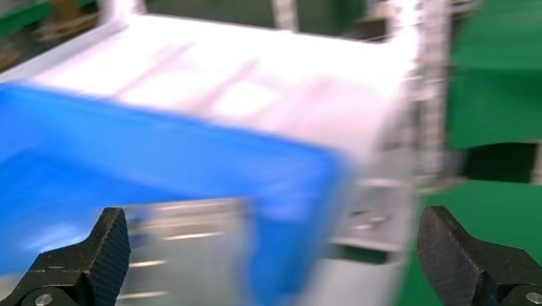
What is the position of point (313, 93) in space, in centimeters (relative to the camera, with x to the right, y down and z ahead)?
(5.1, -7.3, 57.6)

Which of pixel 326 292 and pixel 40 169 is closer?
pixel 40 169

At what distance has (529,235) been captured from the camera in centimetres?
67.6

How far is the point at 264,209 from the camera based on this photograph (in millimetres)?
361

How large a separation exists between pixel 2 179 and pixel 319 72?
395 mm

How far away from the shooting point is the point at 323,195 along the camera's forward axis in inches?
11.62

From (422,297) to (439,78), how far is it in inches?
34.13

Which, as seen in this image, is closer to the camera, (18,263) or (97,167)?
(18,263)

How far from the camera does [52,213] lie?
388 millimetres

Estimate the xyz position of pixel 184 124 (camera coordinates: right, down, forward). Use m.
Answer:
(-0.069, -0.022, 0.364)

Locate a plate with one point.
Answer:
(186,264)

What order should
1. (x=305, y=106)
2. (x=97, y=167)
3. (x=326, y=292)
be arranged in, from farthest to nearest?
(x=326, y=292), (x=305, y=106), (x=97, y=167)

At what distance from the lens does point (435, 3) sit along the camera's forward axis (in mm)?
1235

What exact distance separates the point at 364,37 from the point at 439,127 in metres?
0.47

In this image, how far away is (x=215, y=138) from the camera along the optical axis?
0.36 meters

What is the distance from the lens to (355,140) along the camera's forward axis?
0.47m

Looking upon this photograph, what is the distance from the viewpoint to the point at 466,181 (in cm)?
80.5

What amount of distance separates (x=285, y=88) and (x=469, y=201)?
37.8 centimetres
